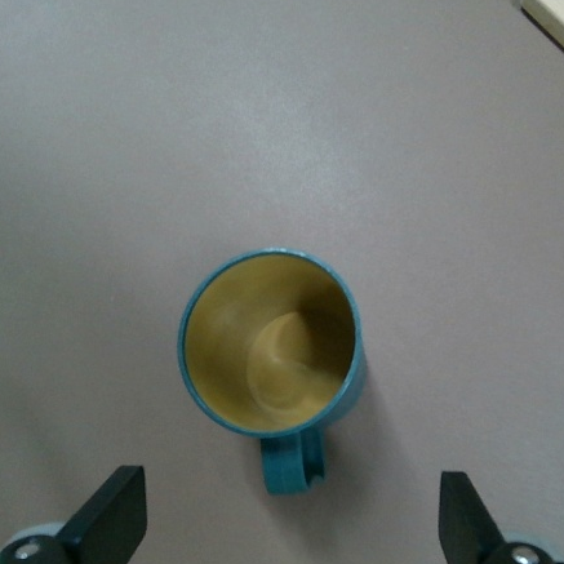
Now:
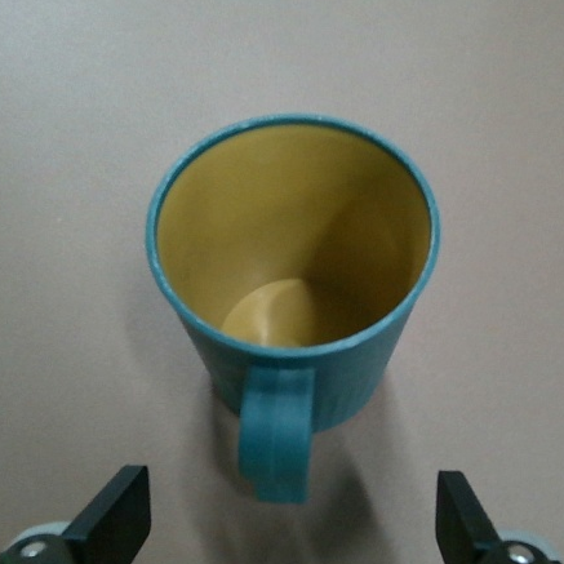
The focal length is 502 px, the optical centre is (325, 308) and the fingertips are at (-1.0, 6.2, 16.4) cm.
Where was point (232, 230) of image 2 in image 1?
[236, 312]
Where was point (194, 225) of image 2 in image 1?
[207, 333]
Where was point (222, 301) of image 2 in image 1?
[241, 355]
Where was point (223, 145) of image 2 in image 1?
[213, 284]
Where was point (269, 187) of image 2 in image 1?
[252, 283]
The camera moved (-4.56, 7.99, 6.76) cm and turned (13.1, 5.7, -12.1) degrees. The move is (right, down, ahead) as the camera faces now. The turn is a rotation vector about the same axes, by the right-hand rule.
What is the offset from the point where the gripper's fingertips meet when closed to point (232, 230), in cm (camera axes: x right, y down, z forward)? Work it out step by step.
Match in image 1: (236, 312)
Lens distortion: small
Without the rotation = (236, 312) rotated by (-13.1, -5.7, 12.1) degrees = (169, 404)
Parallax in y = 404 - 230 = 174 px
Pixels from centre = 404 - 308 = 96 px
Depth = (focal length * move down - pixels from centre * move ahead) / parallax = (502 * 7.99 - 96 * 6.76) / 174 = (4010.98 - 648.96) / 174 = 3362.02 / 174 = 19.3 cm
Right of the camera = (x - centre x) * depth / focal length = (232 - 325) * 19.3 / 502 = -3.6 cm
Down from the camera = (y - centre y) * depth / focal length = (230 - 308) * 19.3 / 502 = -3.0 cm
From the fingertips = (right, down, depth) - fingertips = (-3.6, -3.0, 19.3) - (-1.0, 6.2, 16.4) = (-2.6, -9.2, 2.9) cm
Is that point where the fingertips would close? no
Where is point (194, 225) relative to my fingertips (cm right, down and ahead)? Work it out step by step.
Match in image 1: (207, 333)
Lens distortion: small
Without the rotation = (207, 333) rotated by (-13.1, -5.7, 12.1) degrees = (133, 420)
Parallax in y = 420 - 225 = 195 px
Pixels from centre = 420 - 308 = 112 px
Depth = (focal length * move down - pixels from centre * move ahead) / parallax = (502 * 7.99 - 112 * 6.76) / 195 = (4010.98 - 757.12) / 195 = 3253.86 / 195 = 16.7 cm
Right of the camera = (x - centre x) * depth / focal length = (194 - 325) * 16.7 / 502 = -4.4 cm
Down from the camera = (y - centre y) * depth / focal length = (225 - 308) * 16.7 / 502 = -2.8 cm
From the fingertips = (right, down, depth) - fingertips = (-4.4, -2.8, 16.7) - (-1.0, 6.2, 16.4) = (-3.4, -9.0, 0.3) cm
Is that point where the fingertips would close? no
